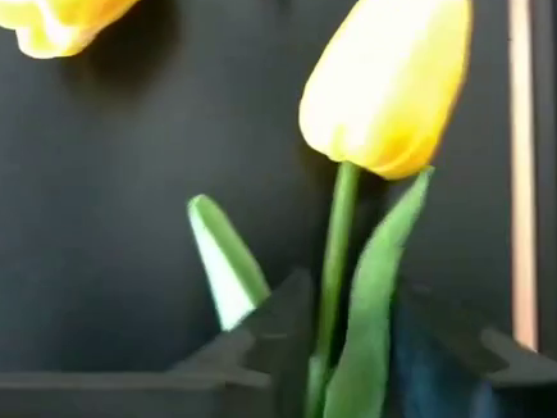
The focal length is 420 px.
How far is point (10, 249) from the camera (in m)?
0.099
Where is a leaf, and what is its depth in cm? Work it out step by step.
Pixel: (240, 290)
Opposite edges: (204, 265), (250, 251)
Apparent size = sqrt((250 - 204)^2 + (265 - 251)^2) = 48 px
Actual size ≈ 1.1 cm
Depth = focal length * actual size / apparent size = 420 * 1.1 / 48 = 9.6 cm
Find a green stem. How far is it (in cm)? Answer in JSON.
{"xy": [342, 207], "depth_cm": 9.8}
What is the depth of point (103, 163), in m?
0.103
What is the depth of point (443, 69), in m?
0.088
